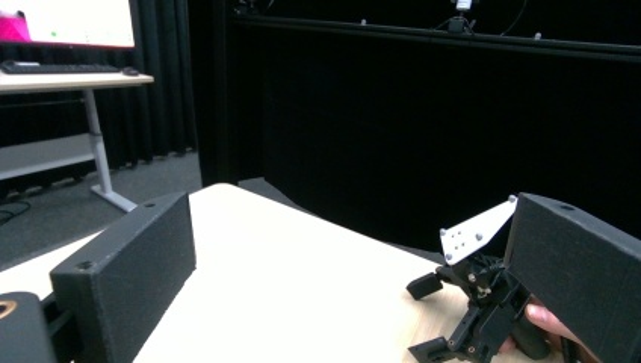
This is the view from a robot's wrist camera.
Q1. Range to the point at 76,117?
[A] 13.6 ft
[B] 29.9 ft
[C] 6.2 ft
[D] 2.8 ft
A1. [C] 6.2 ft

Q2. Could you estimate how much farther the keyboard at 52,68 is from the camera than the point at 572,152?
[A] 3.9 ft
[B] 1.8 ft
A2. [B] 1.8 ft

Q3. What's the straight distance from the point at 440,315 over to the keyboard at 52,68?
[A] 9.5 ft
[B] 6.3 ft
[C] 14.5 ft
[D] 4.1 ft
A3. [B] 6.3 ft

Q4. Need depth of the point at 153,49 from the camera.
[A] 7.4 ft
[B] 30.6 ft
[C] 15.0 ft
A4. [A] 7.4 ft

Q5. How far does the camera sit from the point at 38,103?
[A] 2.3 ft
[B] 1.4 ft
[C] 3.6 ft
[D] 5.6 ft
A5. [D] 5.6 ft

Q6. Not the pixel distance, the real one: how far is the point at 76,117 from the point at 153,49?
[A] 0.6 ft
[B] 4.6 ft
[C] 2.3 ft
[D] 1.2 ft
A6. [C] 2.3 ft

